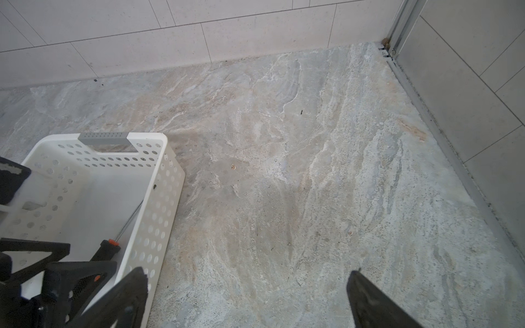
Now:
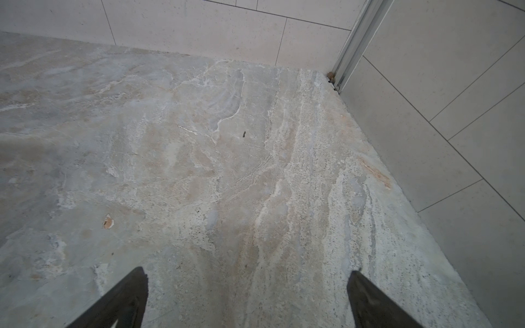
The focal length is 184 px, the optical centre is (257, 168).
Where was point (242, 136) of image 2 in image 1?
[300, 113]
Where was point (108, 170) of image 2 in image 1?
[227, 142]
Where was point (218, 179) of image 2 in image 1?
[286, 143]
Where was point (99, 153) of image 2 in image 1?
[221, 133]
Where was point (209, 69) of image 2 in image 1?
[273, 65]
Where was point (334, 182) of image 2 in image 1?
[370, 139]
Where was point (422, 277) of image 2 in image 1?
[435, 201]
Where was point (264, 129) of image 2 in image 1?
[316, 106]
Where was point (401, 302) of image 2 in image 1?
[410, 213]
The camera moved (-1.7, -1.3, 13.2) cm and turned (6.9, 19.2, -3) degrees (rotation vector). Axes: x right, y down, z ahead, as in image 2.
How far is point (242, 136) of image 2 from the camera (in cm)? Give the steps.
Same point in image 1: (300, 113)
Lens distortion: small
Corrected for the turn = (300, 113) rotated by (-6.9, -19.2, 3) degrees = (239, 138)
Parallax in x = 239 − 242 = -3 px, too small to triangulate
Depth ≈ 25.1 cm
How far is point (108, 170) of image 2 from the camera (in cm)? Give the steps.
Same point in image 1: (227, 142)
Lens distortion: small
Corrected for the turn = (227, 142) rotated by (-6.9, -19.2, 3) degrees = (159, 159)
Parallax in x = 159 − 108 = 51 px
Pixels from centre = 159 − 257 = -98 px
Depth = (focal length × move right − pixels from centre × move ahead) / parallax = (184 × (-1.7) − (-98) × 13.2) / 51 = (-312.8 − (-1293.6)) / 51 = 980.8 / 51 = 19.2 cm
